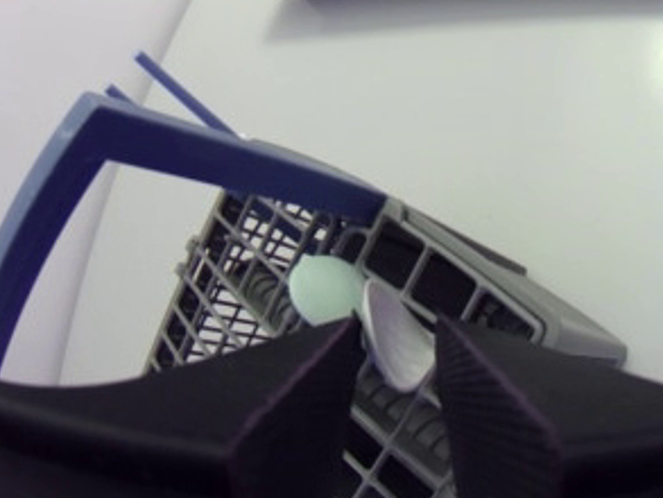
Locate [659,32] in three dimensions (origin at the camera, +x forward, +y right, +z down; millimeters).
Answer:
(206, 167, -109)

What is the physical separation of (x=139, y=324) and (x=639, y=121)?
461 mm

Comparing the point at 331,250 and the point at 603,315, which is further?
the point at 603,315

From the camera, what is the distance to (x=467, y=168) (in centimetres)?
27.3

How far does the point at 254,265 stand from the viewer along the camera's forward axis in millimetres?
189

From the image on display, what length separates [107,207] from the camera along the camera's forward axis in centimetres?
61.6

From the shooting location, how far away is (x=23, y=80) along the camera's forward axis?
1.711ft

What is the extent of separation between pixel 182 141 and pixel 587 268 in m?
0.19

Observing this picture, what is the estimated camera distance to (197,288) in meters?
0.21

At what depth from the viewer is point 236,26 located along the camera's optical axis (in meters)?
0.50

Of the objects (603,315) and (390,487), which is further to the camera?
(603,315)

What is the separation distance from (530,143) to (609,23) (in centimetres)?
8.3

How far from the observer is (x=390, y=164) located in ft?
1.02

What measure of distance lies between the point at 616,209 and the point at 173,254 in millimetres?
381

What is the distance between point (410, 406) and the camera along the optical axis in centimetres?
13.1

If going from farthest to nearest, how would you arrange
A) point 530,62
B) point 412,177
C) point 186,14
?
1. point 186,14
2. point 412,177
3. point 530,62

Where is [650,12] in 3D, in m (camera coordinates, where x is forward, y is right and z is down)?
(0.210, 0.166, -0.123)

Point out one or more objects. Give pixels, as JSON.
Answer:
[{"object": "silver spoon", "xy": [392, 322]}]
